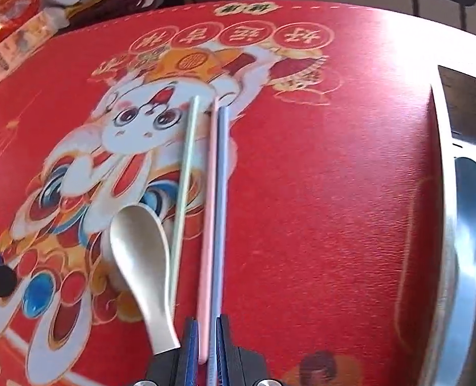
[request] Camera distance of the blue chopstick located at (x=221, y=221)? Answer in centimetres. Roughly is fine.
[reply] 20cm
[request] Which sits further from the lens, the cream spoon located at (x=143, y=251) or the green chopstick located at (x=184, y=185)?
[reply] the green chopstick
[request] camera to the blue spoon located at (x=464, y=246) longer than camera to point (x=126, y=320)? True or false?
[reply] false
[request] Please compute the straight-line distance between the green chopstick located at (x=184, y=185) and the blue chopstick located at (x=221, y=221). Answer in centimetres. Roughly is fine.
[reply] 4cm
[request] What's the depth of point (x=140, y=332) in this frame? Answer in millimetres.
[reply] 169mm
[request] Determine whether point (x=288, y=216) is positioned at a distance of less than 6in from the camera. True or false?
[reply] false
